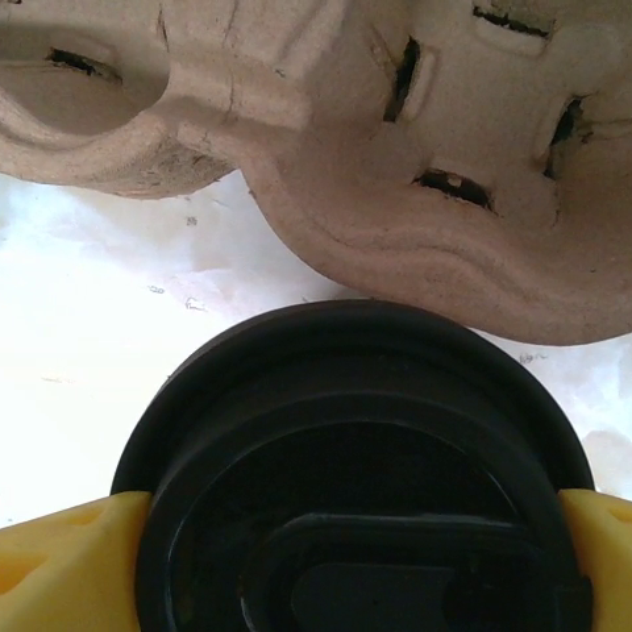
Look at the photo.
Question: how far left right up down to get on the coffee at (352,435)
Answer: The offset is 0 cm left and 2 cm up.

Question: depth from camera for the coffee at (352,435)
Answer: Approximately 8 cm.

